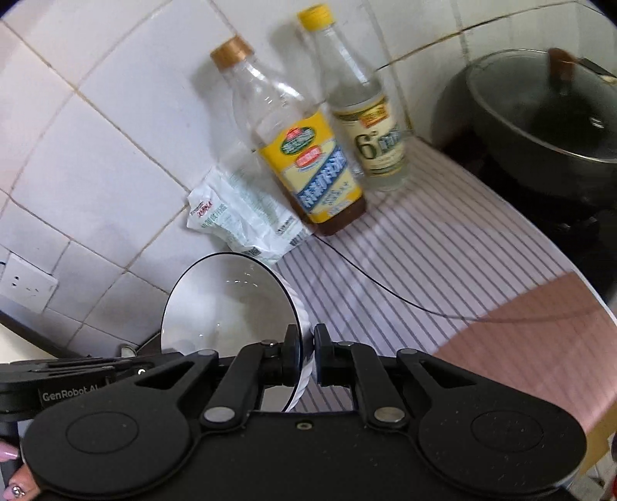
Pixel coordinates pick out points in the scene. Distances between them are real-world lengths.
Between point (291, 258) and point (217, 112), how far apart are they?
7.96 inches

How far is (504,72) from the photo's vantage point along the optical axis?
237 millimetres

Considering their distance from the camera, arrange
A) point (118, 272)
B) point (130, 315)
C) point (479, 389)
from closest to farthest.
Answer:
1. point (479, 389)
2. point (118, 272)
3. point (130, 315)

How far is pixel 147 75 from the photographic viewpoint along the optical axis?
19.9 cm

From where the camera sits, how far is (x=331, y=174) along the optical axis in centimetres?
28.9

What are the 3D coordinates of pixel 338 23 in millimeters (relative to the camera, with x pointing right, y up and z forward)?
(38, 265, 228)

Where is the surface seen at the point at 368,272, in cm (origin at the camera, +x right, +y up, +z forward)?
(7.3, -0.8, 31.3)

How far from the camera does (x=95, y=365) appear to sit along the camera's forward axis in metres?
0.162

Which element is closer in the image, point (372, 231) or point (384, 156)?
point (384, 156)

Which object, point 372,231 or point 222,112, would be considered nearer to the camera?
point 222,112

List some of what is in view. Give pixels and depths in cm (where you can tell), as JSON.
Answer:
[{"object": "pot", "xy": [540, 127]}, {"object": "white bowl", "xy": [228, 305], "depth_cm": 16.3}]

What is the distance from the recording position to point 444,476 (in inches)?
1.43

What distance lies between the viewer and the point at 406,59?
0.282m

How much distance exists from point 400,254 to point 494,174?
18.1 centimetres

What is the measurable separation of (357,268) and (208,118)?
0.233 meters

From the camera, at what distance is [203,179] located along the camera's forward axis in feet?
1.002

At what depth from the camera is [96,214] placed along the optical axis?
27.0 cm

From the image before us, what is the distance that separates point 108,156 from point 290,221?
0.227m
